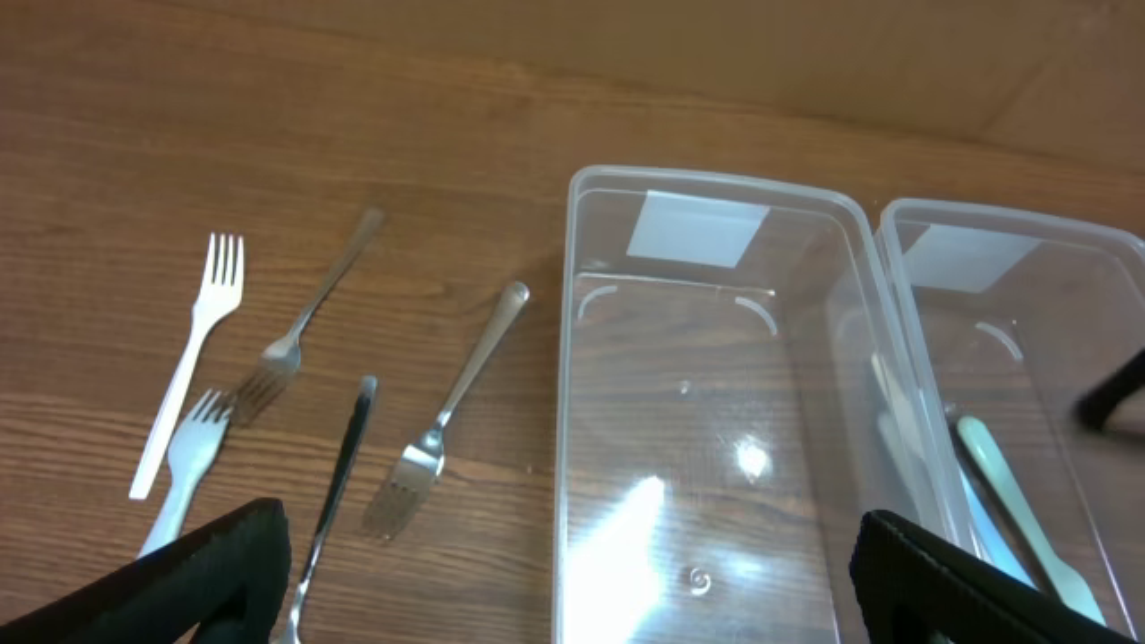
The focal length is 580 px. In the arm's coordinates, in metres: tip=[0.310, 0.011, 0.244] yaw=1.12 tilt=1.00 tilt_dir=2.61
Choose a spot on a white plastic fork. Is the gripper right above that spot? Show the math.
White plastic fork: pixel (220, 292)
Spot straight below the gripper: (507, 622)
Error right in the picture ~ -0.203 m
Error up in the picture ~ 0.190 m
Picture right, in the arm's axes = (cos(yaw), sin(yaw)) = (cos(1.12), sin(1.12)) = (0.436, 0.900)
Picture up, in the arm's axes = (-sin(yaw), cos(yaw)) = (-0.900, 0.436)
Move = error right * picture right + error up * picture up = -0.203 * (0.436, 0.900) + 0.190 * (-0.900, 0.436) = (-0.260, -0.100) m
Target = tip + move = (0.310, 0.011) + (-0.260, -0.100) = (0.050, -0.089) m
Distance to move = sqrt((-0.260)**2 + (-0.100)**2) = 0.279 m
Lined up (within 0.02 m)? 0.279 >= 0.02, so no
